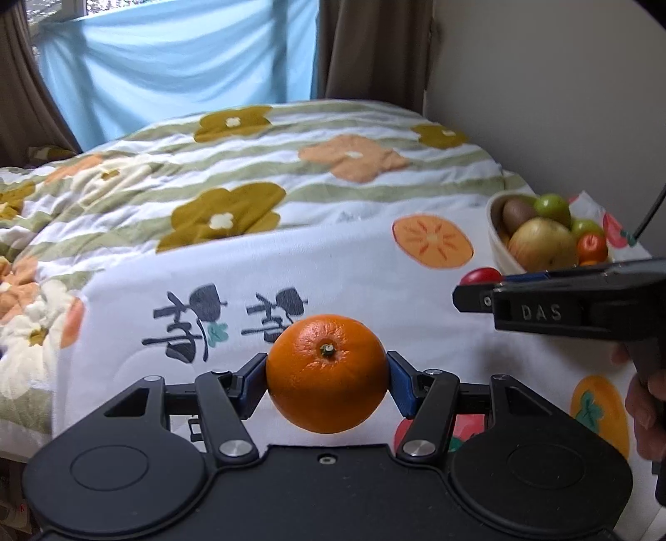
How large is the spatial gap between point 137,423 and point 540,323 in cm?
15.2

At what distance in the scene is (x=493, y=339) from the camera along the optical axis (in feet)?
0.73

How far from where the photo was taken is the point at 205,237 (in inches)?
22.52

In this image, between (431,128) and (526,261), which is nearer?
(526,261)

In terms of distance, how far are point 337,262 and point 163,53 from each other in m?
1.41

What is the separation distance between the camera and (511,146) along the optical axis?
0.92 meters

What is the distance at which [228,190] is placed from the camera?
657 millimetres

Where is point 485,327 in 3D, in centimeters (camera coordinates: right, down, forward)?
(12.9, 3.2, 23.1)

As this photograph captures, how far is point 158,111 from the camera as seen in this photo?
110.7 cm

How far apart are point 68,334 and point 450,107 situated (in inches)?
58.37

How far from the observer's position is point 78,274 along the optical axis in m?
0.50

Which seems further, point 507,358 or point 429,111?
point 429,111

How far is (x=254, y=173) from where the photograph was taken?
2.307 ft

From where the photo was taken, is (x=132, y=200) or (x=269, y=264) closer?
(x=269, y=264)

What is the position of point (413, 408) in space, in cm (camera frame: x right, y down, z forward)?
(2.9, 4.1, 9.9)

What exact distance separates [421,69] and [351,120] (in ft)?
1.98

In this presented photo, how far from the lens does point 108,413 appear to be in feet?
0.22

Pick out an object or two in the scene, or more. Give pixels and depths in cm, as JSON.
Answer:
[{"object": "white printed cloth", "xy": [333, 266], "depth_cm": 26.6}, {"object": "wall", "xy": [541, 83], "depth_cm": 67.4}, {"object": "blue curtain", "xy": [175, 71], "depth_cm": 100.5}, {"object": "bowl", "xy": [497, 241], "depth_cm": 25.1}]
